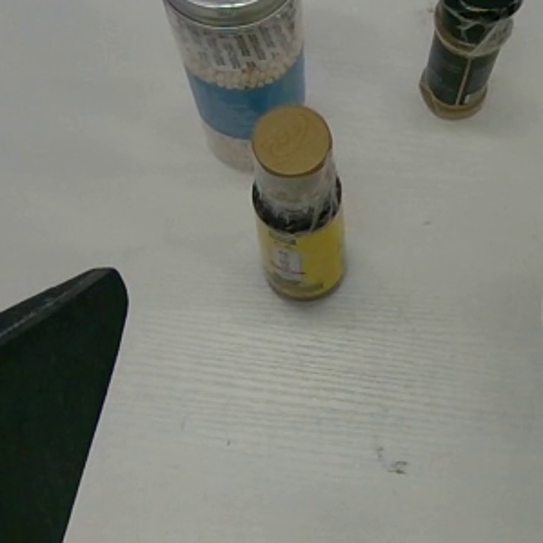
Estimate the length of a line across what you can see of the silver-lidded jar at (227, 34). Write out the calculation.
Physical span ≈ 5.5 cm
Opposite edges: (179, 50), (302, 10)
Span in the image = √((302 − 179)² + (50 − 10)²) = 129 px
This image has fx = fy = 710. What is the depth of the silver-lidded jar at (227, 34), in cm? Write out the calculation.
Distance from the camera = focal length × physical span ÷ span in the image = 710 × 5.5 ÷ 129 = 30.3 cm
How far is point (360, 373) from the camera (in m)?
0.364
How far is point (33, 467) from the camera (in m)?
0.109
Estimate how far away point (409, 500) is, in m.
0.342
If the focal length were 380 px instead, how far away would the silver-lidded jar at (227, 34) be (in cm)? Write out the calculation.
Distance from the camera = focal length × physical span ÷ span in the image = 380 × 5.5 ÷ 129 = 16.2 cm
